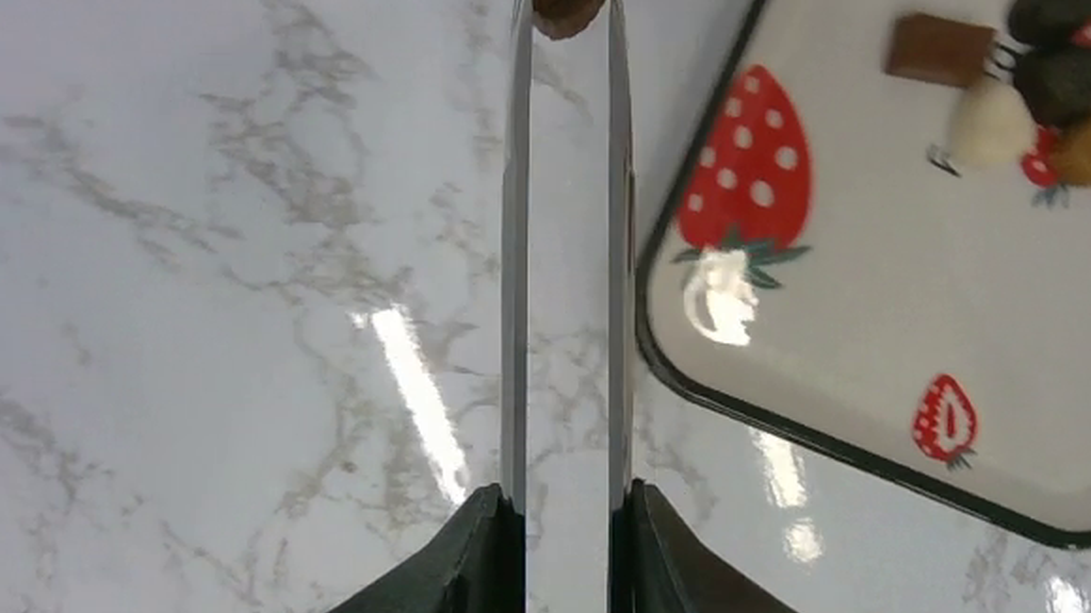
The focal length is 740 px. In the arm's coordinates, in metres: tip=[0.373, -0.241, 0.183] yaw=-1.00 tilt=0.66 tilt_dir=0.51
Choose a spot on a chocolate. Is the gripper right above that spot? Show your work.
Chocolate: at (933, 49)
Where the gripper would land: (550, 362)
Offset right in the image ≈ 0.145 m
Offset up in the image ≈ 0.120 m
Image right, in the arm's axes = (cos(yaw), sin(yaw)) = (cos(-1.00), sin(-1.00)) = (0.540, -0.841)
Image up, in the arm's axes = (-sin(yaw), cos(yaw)) = (0.841, 0.540)
Move = offset right × image right + offset up × image up = 0.145 × (0.540, -0.841) + 0.120 × (0.841, 0.540) = (0.179, -0.057) m
Goal = tip + move = (0.373, -0.241) + (0.179, -0.057) = (0.552, -0.298) m
Length of the move = √(0.179² + (-0.057)²) = 0.188 m
Lined up (within 0.02 m)? 0.188 ≥ 0.02, so no
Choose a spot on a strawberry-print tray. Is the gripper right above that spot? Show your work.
Strawberry-print tray: at (954, 332)
Where the gripper would land: (550, 362)
Offset right in the image ≈ 0.174 m
Offset up in the image ≈ 0.010 m
Image right, in the arm's axes = (cos(yaw), sin(yaw)) = (cos(-1.00), sin(-1.00)) = (0.540, -0.841)
Image up, in the arm's axes = (-sin(yaw), cos(yaw)) = (0.841, 0.540)
Move = offset right × image right + offset up × image up = 0.174 × (0.540, -0.841) + 0.010 × (0.841, 0.540) = (0.102, -0.141) m
Goal = tip + move = (0.373, -0.241) + (0.102, -0.141) = (0.475, -0.382) m
Length of the move = √(0.102² + (-0.141)²) = 0.174 m
Lined up (within 0.02 m)? 0.174 ≥ 0.02, so no
